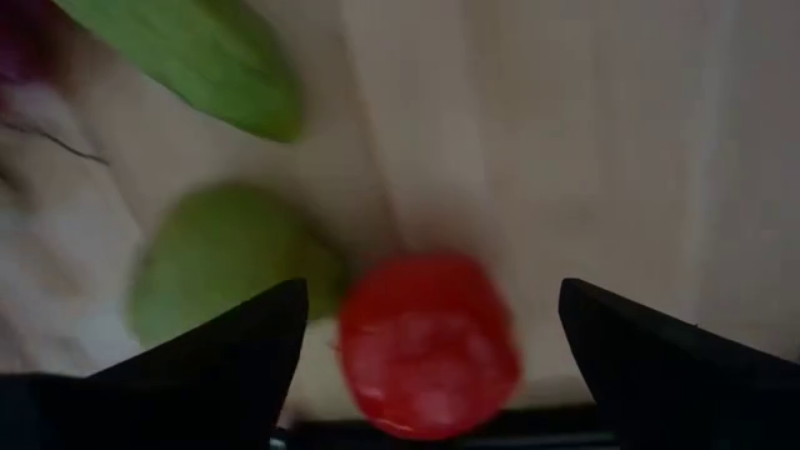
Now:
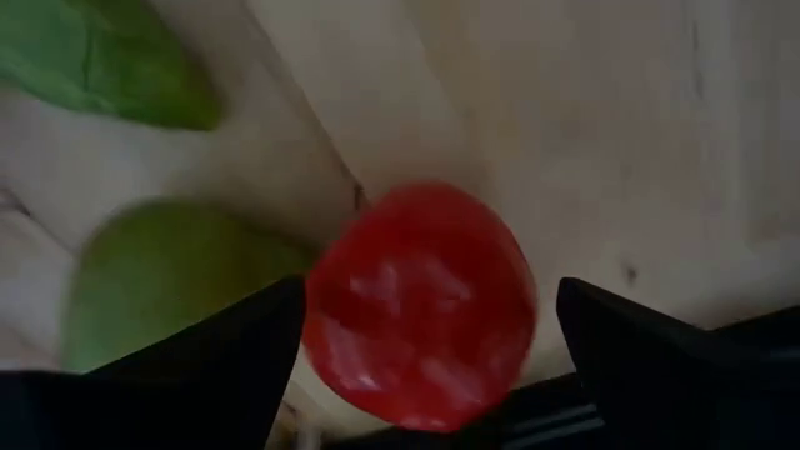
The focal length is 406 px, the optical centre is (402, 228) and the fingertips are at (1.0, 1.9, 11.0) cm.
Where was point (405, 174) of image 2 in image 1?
[440, 225]
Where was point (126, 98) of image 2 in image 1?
[241, 111]
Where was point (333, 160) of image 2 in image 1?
[381, 201]
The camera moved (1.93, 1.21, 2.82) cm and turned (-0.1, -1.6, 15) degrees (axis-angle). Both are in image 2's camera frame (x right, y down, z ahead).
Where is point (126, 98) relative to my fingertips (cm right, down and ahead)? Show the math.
Match in image 1: (241, 111)
Lens distortion: small
Corrected for the turn = (241, 111) rotated by (0.1, 1.6, -15) degrees = (229, 155)
Disparity in x = 229 - 126 = 103 px
Pixels from centre = 229 - 402 = -173 px
Depth = (focal length * move right - pixels from centre * move ahead) / disparity = (406 * 1.93 - (-173) * 2.82) / 103 = (783.58 - (-487.86)) / 103 = 1271.44 / 103 = 12.3 cm
Right of the camera ≈ -8.5 cm
Down from the camera ≈ -4.0 cm
Offset = (right, down, depth) - fingertips = (-8.5, -4.0, 12.3) - (1.0, 1.9, 11.0) = (-9.5, -5.9, 1.3) cm
Between the fingers? no
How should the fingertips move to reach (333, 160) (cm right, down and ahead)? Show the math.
Match in image 1: (381, 201)
Lens distortion: small
Corrected for the turn = (381, 201) rotated by (0.1, 1.6, -15) degrees = (386, 205)
Disparity in x = 386 - 333 = 53 px
Pixels from centre = 386 - 402 = -16 px
Depth = (focal length * move right - pixels from centre * move ahead) / disparity = (406 * 1.93 - (-16) * 2.82) / 53 = (783.58 - (-45.12)) / 53 = 828.7 / 53 = 15.6 cm
Right of the camera = (x - centre x) * depth / focal length = (333 - 402) * 15.6 / 406 = -2.7 cm
Down from the camera = (y - centre y) * depth / focal length = (160 - 228) * 15.6 / 406 = -2.6 cm
Offset = (right, down, depth) - fingertips = (-2.7, -2.6, 15.6) - (1.0, 1.9, 11.0) = (-3.7, -4.5, 4.6) cm
Between the fingers? no
